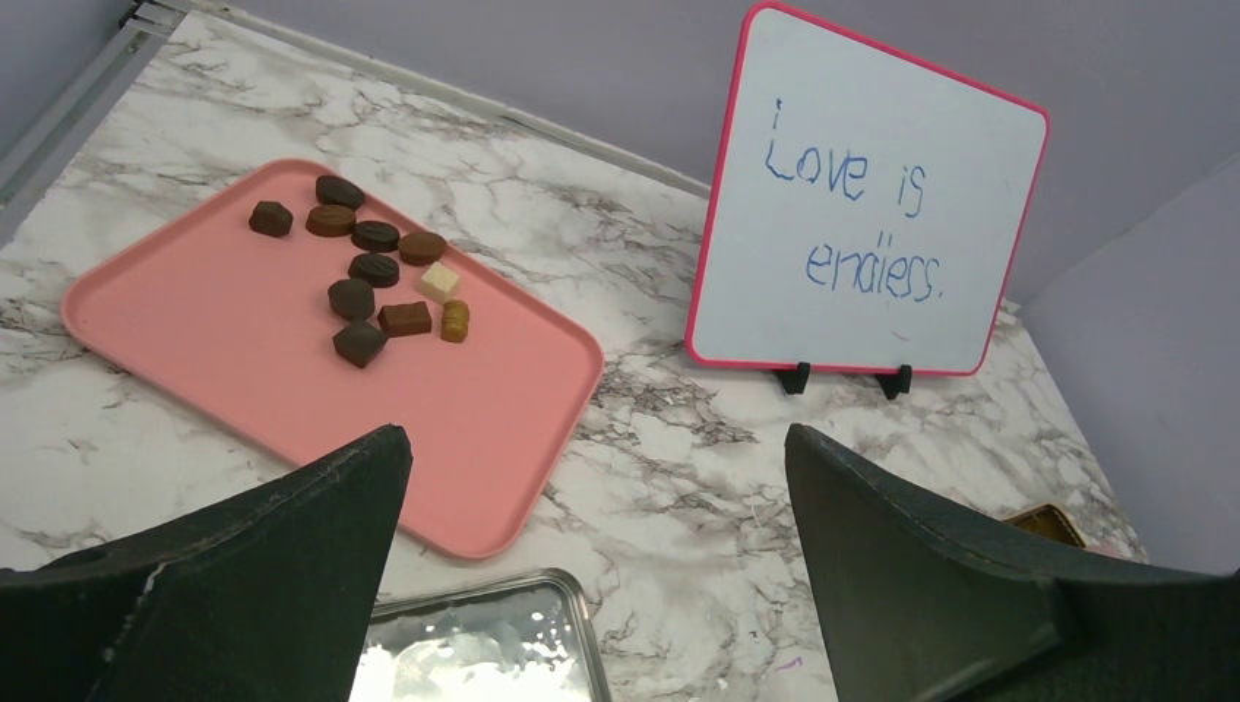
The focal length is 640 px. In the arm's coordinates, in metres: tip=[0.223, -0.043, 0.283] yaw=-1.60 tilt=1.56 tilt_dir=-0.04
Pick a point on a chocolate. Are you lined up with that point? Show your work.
Chocolate: at (338, 190)
Spot straight below the gripper: (399, 682)
Offset right in the image ≈ -0.122 m
Offset up in the image ≈ 0.334 m
Image right, in the arm's axes = (cos(yaw), sin(yaw)) = (cos(-1.60), sin(-1.60)) = (-0.029, -1.000)
Image up, in the arm's axes = (-sin(yaw), cos(yaw)) = (1.000, -0.029)
Move = offset right · image right + offset up · image up = -0.122 · (-0.029, -1.000) + 0.334 · (1.000, -0.029) = (0.338, 0.112) m
Target = tip + move = (0.223, -0.043) + (0.338, 0.112) = (0.561, 0.069) m
Distance to move = √(0.338² + 0.112²) = 0.356 m
Lined up (within 0.02 m)? 0.356 ≥ 0.02, so no
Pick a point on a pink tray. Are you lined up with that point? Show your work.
Pink tray: at (199, 307)
Spot straight below the gripper: (399, 682)
Offset right in the image ≈ -0.172 m
Offset up in the image ≈ 0.205 m
Image right, in the arm's axes = (cos(yaw), sin(yaw)) = (cos(-1.60), sin(-1.60)) = (-0.029, -1.000)
Image up, in the arm's axes = (-sin(yaw), cos(yaw)) = (1.000, -0.029)
Move = offset right · image right + offset up · image up = -0.172 · (-0.029, -1.000) + 0.205 · (1.000, -0.029) = (0.210, 0.166) m
Target = tip + move = (0.223, -0.043) + (0.210, 0.166) = (0.433, 0.123) m
Distance to move = √(0.210² + 0.166²) = 0.268 m
Lined up (within 0.02 m)? 0.268 ≥ 0.02, so no
